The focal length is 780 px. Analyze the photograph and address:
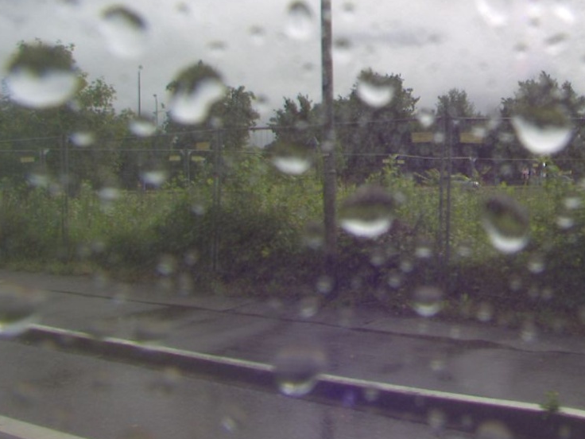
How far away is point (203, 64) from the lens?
64.9m

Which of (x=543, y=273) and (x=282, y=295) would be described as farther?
(x=282, y=295)

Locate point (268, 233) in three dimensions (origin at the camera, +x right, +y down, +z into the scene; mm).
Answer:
(-283, 165, 10355)

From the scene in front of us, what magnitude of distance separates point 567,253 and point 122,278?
6.26 metres

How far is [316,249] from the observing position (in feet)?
31.1

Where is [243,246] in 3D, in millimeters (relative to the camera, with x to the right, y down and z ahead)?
(-596, 328, 10326)

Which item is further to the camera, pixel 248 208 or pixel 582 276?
pixel 248 208

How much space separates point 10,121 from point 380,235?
60.3ft

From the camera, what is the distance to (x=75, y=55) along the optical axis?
2499 cm

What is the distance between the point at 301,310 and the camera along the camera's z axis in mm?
8629

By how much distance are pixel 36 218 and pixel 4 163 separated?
1154cm

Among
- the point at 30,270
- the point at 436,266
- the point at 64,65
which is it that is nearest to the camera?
the point at 436,266

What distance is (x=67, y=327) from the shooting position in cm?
832

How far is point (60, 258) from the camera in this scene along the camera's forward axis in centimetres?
1281

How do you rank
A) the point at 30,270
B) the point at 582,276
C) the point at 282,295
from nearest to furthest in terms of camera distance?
the point at 582,276 < the point at 282,295 < the point at 30,270

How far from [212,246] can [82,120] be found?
48.8 ft

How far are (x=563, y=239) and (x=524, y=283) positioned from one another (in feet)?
2.18

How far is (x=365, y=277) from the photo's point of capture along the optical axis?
9104mm

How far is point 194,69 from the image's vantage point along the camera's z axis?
64.7 m

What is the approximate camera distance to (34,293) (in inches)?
416

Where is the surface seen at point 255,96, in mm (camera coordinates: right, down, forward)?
(-2850, -9698, 65013)

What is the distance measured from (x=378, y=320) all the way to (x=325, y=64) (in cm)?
278

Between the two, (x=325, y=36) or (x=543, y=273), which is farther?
(x=325, y=36)
